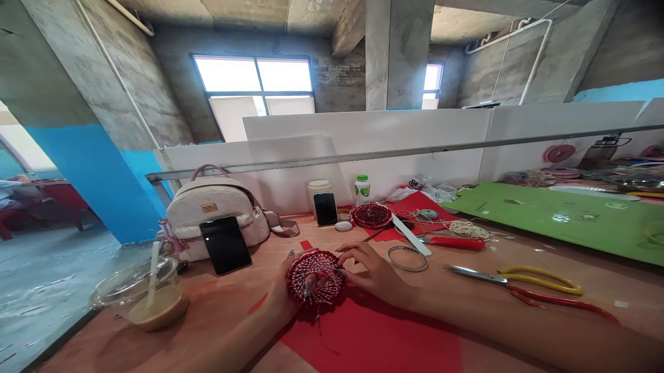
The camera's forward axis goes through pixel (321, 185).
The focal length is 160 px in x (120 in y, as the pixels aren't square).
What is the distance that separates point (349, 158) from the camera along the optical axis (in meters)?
0.597

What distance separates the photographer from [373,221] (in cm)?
53.6

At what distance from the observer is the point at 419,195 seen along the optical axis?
0.651 meters

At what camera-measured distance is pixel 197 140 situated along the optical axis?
341.6 centimetres

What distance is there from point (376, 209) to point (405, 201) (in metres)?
0.184

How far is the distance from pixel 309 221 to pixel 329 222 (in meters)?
0.085

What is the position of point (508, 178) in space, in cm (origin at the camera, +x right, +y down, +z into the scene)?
(109.3, -5.4, 95.6)

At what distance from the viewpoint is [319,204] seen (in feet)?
1.961

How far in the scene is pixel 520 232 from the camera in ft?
1.547

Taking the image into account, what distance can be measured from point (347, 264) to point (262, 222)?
0.957ft

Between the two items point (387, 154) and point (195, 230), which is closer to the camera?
point (195, 230)

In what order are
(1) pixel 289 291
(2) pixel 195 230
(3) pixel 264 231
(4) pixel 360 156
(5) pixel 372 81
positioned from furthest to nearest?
(5) pixel 372 81, (4) pixel 360 156, (3) pixel 264 231, (2) pixel 195 230, (1) pixel 289 291

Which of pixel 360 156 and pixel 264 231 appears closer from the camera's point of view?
pixel 264 231

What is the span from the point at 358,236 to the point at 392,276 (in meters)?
0.232

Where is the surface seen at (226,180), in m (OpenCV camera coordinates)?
(-0.280, -0.021, 0.483)

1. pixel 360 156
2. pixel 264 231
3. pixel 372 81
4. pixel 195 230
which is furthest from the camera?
pixel 372 81

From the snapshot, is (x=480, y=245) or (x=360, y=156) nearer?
(x=480, y=245)

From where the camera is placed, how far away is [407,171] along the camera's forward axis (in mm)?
760

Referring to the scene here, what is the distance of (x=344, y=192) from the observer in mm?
726

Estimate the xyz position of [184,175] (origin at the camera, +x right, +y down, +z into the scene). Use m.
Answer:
(-0.447, -0.043, 0.538)

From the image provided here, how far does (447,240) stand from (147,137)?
2857mm

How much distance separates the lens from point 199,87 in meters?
2.670

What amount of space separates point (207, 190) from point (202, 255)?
0.211 metres
